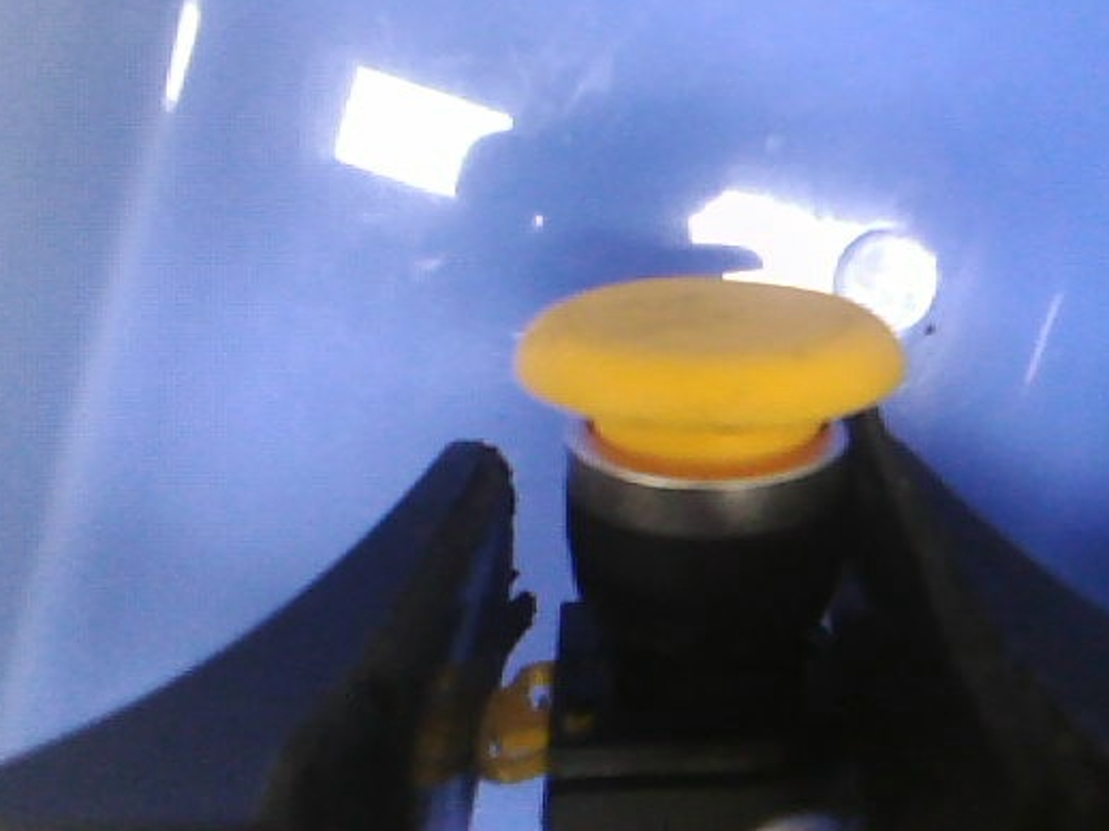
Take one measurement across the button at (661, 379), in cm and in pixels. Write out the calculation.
Actual span ≈ 4.2 cm
Edge pixels: (520, 379), (900, 379)
Span in pixels = 900 − 520 = 380 px
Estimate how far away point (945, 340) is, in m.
0.162
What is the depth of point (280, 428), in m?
0.159
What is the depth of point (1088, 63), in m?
0.159
